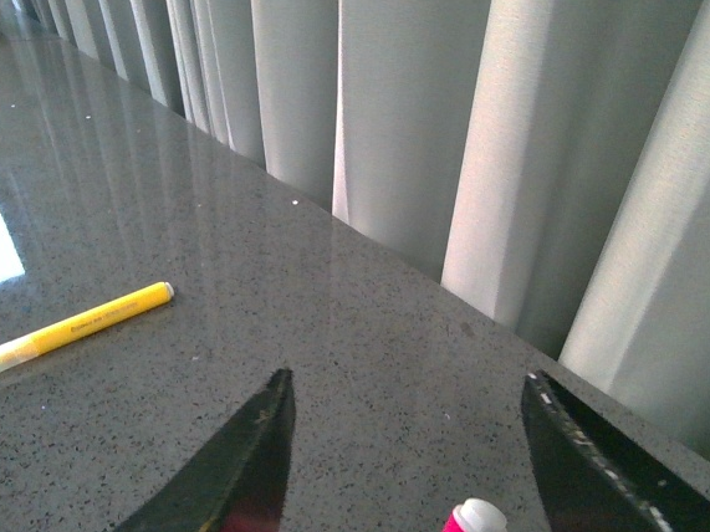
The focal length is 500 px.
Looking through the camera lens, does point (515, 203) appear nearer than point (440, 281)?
Yes

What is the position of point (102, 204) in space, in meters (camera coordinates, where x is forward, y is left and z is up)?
(0.512, 0.260, 0.064)

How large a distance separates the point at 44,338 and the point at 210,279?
0.421 feet

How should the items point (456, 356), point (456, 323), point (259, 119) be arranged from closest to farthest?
point (456, 356)
point (456, 323)
point (259, 119)

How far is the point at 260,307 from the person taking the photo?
0.392m

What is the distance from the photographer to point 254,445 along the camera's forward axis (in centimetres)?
7.4

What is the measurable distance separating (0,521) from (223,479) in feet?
0.850

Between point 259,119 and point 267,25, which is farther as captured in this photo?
point 259,119

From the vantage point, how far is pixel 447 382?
1.121ft

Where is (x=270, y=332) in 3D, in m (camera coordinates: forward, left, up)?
(0.369, 0.063, -0.050)

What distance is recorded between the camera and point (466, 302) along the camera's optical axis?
0.422m

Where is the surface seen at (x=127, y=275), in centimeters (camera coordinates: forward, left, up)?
(41.6, 19.1, -0.8)

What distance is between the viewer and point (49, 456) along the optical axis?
27.6cm

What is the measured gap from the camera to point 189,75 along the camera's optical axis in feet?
2.075

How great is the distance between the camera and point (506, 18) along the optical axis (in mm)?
286

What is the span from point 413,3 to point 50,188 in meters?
0.425

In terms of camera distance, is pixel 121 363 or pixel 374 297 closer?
pixel 121 363

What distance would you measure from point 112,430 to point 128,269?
16.9 cm

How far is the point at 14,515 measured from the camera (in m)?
0.249

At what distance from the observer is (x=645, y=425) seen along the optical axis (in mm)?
315

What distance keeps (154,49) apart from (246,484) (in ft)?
2.519

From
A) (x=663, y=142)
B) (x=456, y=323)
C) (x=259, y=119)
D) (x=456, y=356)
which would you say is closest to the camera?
(x=663, y=142)

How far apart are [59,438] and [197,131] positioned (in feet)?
1.619
